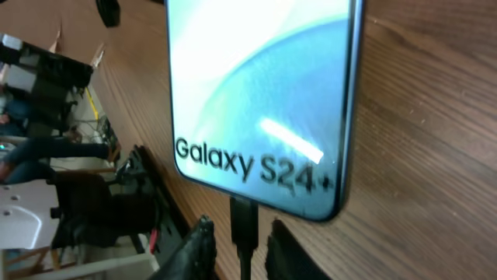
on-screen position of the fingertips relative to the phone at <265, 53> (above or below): below
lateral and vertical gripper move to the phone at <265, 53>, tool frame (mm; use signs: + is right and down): (6, -63)
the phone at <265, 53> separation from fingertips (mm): 64
